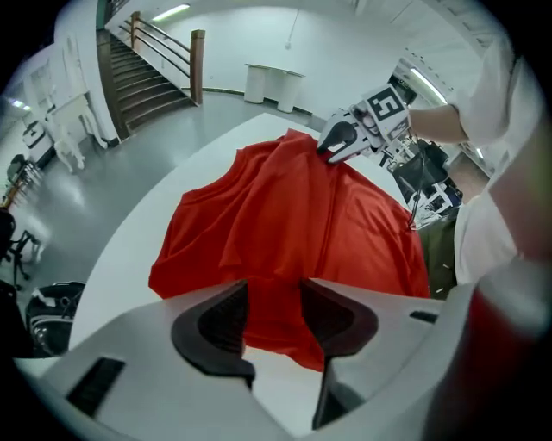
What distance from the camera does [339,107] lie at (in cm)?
195.4

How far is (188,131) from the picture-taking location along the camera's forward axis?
45.91 inches

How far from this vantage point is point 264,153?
9.36 inches

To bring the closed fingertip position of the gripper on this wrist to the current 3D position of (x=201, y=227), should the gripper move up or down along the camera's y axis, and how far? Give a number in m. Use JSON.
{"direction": "up", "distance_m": 0.042}

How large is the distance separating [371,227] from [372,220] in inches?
0.77

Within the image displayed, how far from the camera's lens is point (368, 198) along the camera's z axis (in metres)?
0.26

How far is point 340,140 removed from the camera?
0.27m

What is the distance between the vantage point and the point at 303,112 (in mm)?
2251

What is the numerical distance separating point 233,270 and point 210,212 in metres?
0.08

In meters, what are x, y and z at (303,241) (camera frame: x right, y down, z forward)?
(0.034, 0.028, 0.150)

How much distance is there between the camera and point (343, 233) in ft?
0.61

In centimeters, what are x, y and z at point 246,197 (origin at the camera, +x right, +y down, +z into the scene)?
(-3.7, -2.8, 17.0)

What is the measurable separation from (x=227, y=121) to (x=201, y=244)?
1958 millimetres

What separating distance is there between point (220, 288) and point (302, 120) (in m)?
2.81

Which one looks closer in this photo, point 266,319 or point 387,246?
point 266,319

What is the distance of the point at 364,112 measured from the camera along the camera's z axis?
0.564 ft

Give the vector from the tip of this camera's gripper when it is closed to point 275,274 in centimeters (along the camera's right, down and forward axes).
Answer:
(-0.7, 0.3, 1.4)

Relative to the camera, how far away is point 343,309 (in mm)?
53

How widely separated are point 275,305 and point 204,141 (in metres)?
1.52

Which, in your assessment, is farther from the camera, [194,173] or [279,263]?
[194,173]

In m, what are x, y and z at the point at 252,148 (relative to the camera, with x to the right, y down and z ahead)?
(-0.042, -0.136, 0.234)

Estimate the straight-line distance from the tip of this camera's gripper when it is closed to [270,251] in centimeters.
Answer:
3.7

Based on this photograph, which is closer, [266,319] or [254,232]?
[266,319]

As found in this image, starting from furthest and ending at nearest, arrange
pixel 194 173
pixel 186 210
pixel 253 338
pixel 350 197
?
1. pixel 350 197
2. pixel 194 173
3. pixel 186 210
4. pixel 253 338

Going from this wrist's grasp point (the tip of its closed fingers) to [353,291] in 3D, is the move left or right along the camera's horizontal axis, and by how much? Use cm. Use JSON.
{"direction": "right", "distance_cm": 3.5}

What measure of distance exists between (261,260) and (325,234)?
3.86 inches

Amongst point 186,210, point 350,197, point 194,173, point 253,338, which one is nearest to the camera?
point 253,338
